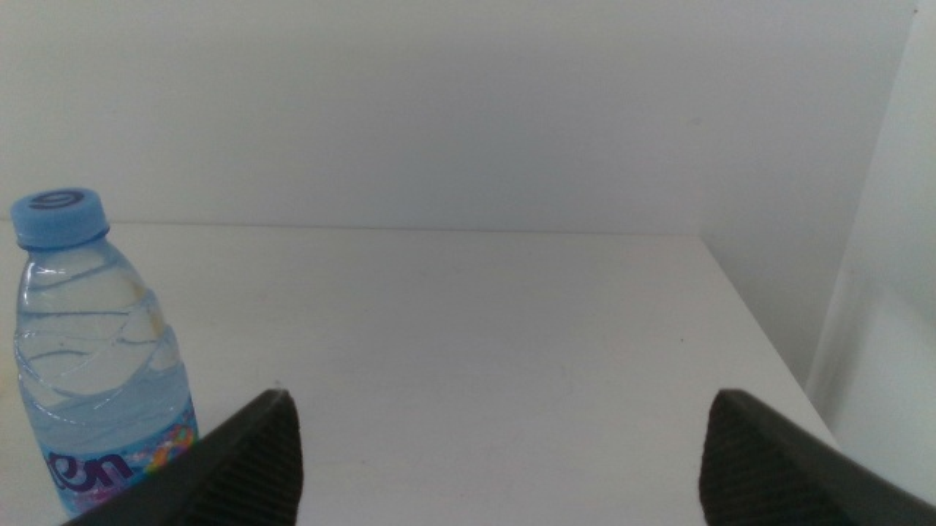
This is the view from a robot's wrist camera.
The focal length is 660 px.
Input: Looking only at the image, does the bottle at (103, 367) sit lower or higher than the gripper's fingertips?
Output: higher
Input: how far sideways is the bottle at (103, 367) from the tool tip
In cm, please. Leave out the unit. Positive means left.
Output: 15.5
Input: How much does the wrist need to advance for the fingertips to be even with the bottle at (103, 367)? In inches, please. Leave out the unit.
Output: 5.4
